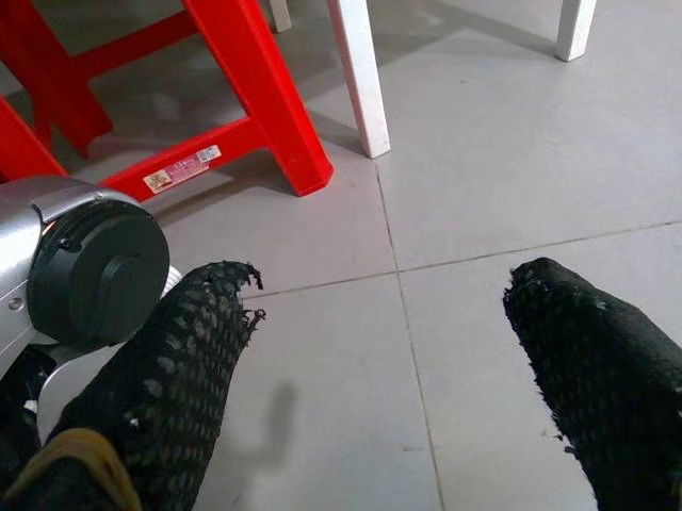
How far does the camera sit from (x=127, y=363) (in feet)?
0.212

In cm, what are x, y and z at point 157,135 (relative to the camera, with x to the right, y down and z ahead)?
(-31.6, -20.2, 77.5)

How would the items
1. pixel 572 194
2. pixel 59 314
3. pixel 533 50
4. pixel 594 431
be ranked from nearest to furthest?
pixel 594 431 < pixel 59 314 < pixel 572 194 < pixel 533 50

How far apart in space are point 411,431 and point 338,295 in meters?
0.172

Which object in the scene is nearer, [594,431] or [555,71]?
[594,431]

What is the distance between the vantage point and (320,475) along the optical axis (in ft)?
1.323

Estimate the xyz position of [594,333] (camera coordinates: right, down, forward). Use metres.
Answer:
(0.043, 0.014, 0.071)

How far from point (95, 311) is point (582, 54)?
28.47 inches

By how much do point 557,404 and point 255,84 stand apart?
18.55 inches

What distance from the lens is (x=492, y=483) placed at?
36.7 centimetres

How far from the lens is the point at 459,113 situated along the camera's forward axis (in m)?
0.629

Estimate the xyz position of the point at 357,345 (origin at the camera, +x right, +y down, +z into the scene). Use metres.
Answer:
(0.024, 0.105, 0.471)

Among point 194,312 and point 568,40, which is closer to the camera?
point 194,312

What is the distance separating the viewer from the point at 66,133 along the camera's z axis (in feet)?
2.502

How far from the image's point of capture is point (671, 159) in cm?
50.5

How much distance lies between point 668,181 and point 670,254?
10.4 centimetres

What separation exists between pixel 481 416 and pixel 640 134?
1.342ft

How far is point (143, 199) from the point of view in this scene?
0.531 m

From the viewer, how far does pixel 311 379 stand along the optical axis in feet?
1.508

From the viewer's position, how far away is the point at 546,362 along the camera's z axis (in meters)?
0.083

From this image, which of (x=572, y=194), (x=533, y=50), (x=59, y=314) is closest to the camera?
(x=59, y=314)

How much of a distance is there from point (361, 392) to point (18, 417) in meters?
0.290
